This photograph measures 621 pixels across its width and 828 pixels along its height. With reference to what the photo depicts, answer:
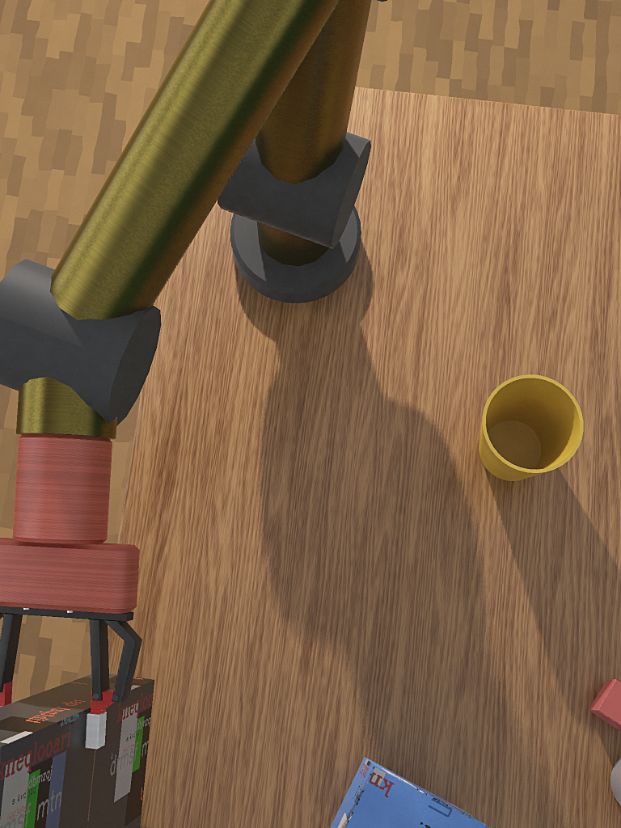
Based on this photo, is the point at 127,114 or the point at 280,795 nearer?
the point at 280,795

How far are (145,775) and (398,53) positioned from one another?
1487mm

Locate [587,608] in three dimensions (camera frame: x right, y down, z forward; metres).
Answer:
(0.253, 0.177, 1.046)

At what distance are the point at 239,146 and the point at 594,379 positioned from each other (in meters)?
0.47

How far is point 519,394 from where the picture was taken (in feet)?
3.37

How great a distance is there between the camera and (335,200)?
3.068 feet

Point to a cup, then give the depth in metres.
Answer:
(529, 428), 1.083 metres

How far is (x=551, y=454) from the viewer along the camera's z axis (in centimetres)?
104.3

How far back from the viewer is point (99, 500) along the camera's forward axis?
0.84 m

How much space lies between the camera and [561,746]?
3.336ft

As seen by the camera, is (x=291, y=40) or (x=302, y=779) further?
(x=302, y=779)

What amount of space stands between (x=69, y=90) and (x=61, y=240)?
289 mm

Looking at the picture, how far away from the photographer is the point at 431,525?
106.4 centimetres

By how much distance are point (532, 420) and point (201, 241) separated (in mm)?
366

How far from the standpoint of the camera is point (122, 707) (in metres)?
0.90

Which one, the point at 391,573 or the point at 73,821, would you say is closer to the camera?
the point at 73,821

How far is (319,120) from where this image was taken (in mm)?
876

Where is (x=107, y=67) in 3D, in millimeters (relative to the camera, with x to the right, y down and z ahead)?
(-367, -628, 2079)
